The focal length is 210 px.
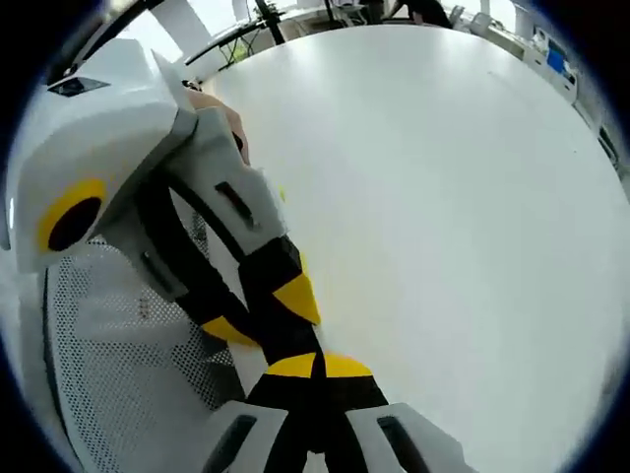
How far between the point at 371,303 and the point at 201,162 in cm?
12.7

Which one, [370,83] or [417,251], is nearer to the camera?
[417,251]

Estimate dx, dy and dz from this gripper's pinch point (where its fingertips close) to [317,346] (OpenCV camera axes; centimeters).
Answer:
(-1.1, 0.7, 0.1)

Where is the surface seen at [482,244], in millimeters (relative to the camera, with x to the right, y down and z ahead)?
(129, -6, 124)

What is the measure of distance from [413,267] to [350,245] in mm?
48

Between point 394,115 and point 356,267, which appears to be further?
point 394,115

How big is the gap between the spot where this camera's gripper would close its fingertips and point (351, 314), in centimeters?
2.0

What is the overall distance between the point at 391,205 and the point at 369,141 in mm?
75

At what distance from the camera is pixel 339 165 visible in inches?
6.85

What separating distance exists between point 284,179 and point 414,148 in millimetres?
127

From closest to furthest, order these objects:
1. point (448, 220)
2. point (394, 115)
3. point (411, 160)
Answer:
point (448, 220), point (411, 160), point (394, 115)

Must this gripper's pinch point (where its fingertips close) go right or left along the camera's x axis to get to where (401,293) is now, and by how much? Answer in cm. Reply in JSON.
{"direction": "right", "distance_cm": 4.6}

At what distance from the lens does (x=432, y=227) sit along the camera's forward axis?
139 millimetres

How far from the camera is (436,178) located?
148mm

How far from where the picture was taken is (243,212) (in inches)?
3.05

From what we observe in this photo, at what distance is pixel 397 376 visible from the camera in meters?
0.115

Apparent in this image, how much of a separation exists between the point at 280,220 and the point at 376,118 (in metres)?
0.182

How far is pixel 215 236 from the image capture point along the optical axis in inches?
7.15

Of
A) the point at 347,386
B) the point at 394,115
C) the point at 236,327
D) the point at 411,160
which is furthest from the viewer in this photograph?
the point at 394,115

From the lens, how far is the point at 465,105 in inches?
6.47

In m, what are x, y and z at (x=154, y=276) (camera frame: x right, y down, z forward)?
(-0.085, 0.012, 0.084)

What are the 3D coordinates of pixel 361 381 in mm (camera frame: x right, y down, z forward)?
(18, 53, 73)

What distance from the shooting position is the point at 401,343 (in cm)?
12.2

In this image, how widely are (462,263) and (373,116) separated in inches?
6.79

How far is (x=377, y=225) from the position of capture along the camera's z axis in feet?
0.491

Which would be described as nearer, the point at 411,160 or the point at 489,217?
the point at 489,217

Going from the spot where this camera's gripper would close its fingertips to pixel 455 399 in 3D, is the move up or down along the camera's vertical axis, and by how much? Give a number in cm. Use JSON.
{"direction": "down", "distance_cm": 5.1}
